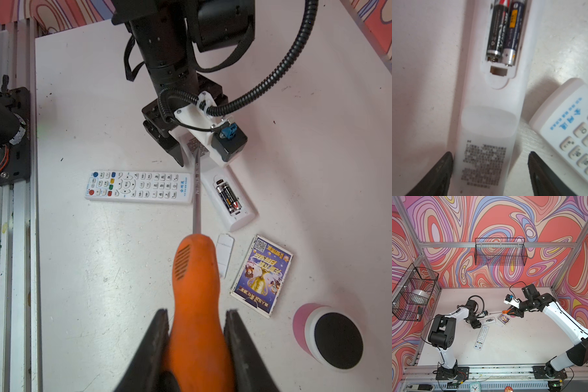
the cover at (225, 254) distance to camera: 339 mm
the screwdriver at (192, 271) distance to camera: 88 mm
the point at (391, 309) distance from lens: 307 mm
closer to camera (the point at (302, 128) vs the point at (336, 31)): The point at (302, 128)
the point at (191, 95) camera depth: 254 mm
the point at (168, 333) distance from lens: 83 mm
the point at (364, 295) range from camera: 314 mm
